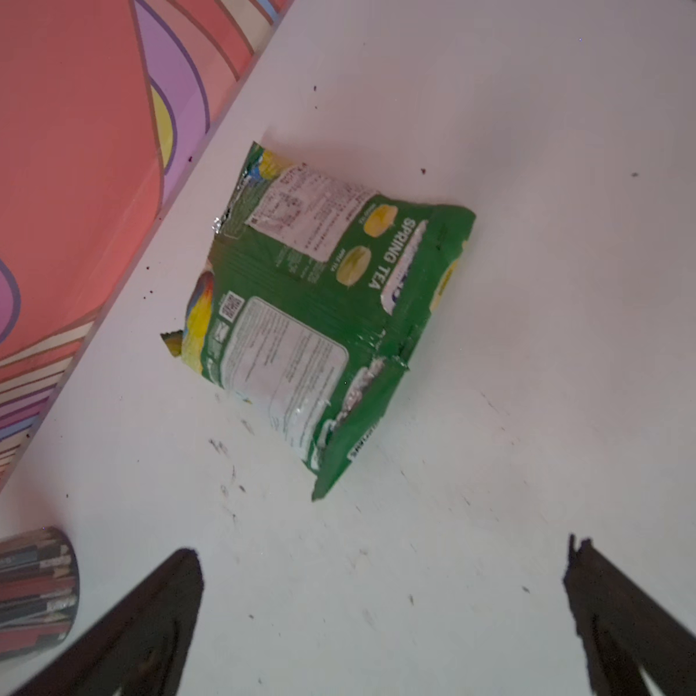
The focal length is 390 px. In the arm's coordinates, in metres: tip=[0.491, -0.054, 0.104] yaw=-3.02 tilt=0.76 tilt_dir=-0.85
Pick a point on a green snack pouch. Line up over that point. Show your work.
Green snack pouch: pixel (332, 262)
Spot straight below the gripper: (468, 492)
Gap right in the picture ≈ -0.049 m
Gap up in the picture ≈ 0.096 m
Picture right, in the arm's axes = (cos(yaw), sin(yaw)) = (cos(-3.02), sin(-3.02)) = (-0.993, -0.121)
Picture up, in the arm's axes = (-sin(yaw), cos(yaw)) = (0.121, -0.993)
Move = gap right · picture right + gap up · picture up = -0.049 · (-0.993, -0.121) + 0.096 · (0.121, -0.993) = (0.060, -0.089) m
New position = tip + move = (0.491, -0.054) + (0.060, -0.089) = (0.551, -0.143) m
Distance to move = √(0.060² + (-0.089)²) = 0.107 m
Already lined up (within 0.02 m)? 0.107 ≥ 0.02, so no
